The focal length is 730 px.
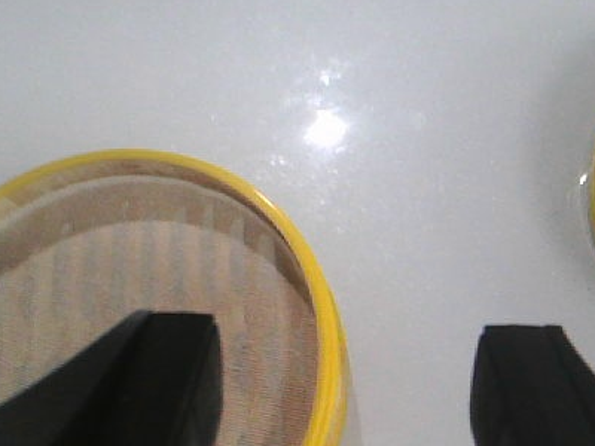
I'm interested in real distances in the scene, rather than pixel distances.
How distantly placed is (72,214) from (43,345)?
7.2cm

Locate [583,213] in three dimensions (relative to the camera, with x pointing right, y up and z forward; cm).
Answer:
(15.8, 0.5, 39.3)

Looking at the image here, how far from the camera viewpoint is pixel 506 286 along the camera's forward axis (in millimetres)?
387

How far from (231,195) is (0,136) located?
7.00 inches

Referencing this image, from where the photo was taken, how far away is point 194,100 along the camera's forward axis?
46.0 cm

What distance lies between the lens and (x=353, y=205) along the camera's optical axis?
420 mm

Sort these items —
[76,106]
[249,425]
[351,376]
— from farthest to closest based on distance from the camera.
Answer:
[76,106] > [351,376] > [249,425]

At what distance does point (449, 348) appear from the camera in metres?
0.38

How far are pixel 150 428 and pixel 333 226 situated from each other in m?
0.33

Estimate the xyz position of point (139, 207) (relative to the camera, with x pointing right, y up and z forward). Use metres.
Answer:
(-0.088, 0.009, 0.415)

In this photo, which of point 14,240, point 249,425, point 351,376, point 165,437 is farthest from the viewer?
point 14,240

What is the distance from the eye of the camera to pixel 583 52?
0.43 meters

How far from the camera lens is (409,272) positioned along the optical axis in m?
0.40

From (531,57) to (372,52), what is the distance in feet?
0.32

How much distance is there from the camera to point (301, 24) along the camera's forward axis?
46.6 centimetres

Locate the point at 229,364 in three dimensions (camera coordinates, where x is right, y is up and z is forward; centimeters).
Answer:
(-3.4, -7.2, 37.8)

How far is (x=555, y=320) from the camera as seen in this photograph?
37.7 cm

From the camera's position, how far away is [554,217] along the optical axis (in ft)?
1.30

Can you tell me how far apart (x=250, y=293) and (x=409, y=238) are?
9.4 cm

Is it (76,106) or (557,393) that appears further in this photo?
(76,106)

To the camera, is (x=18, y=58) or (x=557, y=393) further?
(x=18, y=58)

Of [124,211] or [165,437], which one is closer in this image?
[165,437]

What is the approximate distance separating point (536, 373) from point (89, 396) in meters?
0.06
